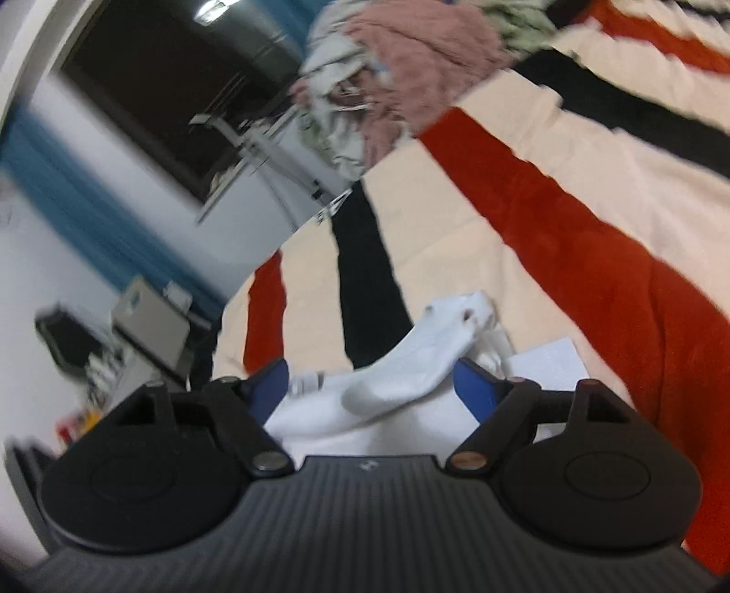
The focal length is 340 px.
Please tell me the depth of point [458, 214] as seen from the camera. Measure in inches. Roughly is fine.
Depth: 14 in.
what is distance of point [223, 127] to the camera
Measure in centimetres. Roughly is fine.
Around 119 cm.
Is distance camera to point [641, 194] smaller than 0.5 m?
yes
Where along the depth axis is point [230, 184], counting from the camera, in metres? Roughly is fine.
That's 1.59 m.
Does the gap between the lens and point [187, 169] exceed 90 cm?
yes
